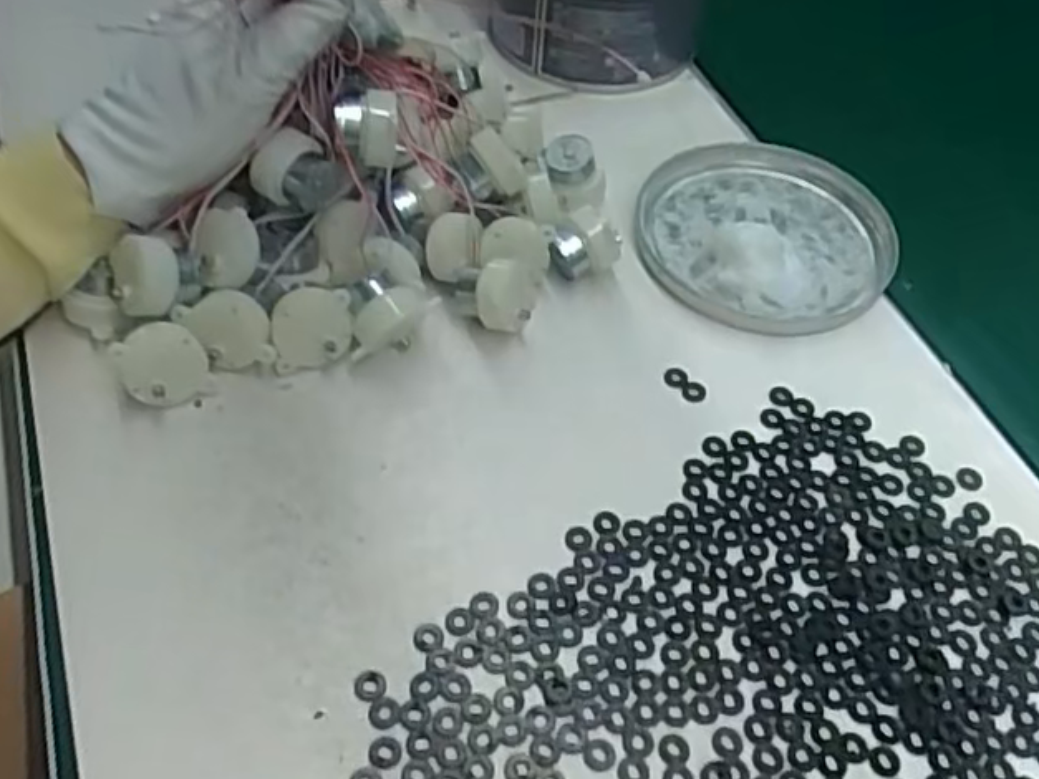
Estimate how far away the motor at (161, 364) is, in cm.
40.0
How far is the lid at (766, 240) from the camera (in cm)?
49.7
